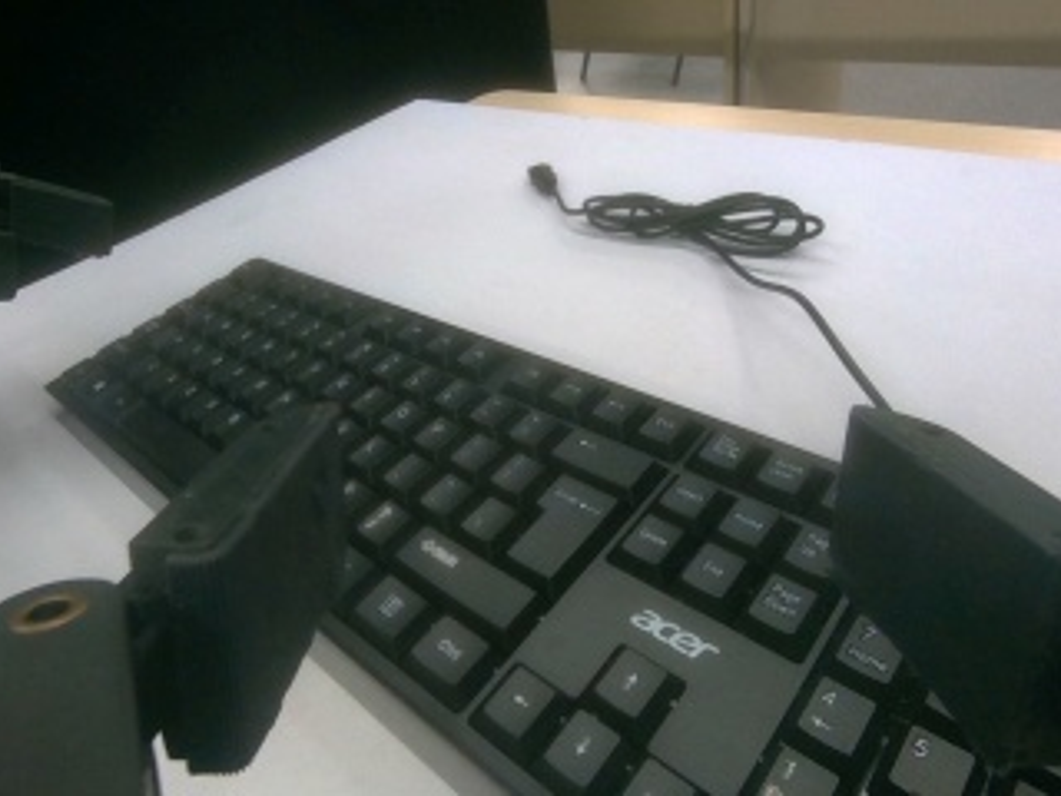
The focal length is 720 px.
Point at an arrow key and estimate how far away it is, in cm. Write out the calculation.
Pixel: (634, 681)
Edges: (616, 705), (645, 660)
Apparent size = √((645 − 616)² + (705 − 660)²) = 54 px
Real size ≈ 1.3 cm
Depth = focal length × real size / apparent size = 720 × 1.3 / 54 = 17.3 cm
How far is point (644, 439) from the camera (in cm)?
23.3
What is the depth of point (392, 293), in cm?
38.2
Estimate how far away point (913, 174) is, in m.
0.384
